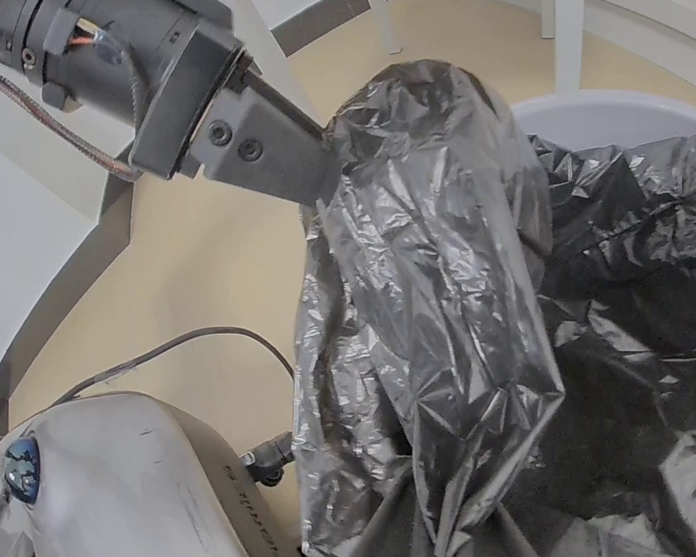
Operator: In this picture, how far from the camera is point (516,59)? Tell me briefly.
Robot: Depth: 0.517 metres.
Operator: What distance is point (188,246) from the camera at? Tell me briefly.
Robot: It's roughly 0.665 metres from the lens.
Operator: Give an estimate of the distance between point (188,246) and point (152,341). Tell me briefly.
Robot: Estimated: 0.188 metres.
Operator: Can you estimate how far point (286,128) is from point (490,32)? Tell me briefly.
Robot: It comes to 0.741 metres.
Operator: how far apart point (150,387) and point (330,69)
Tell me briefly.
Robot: Straight line: 0.757 metres.
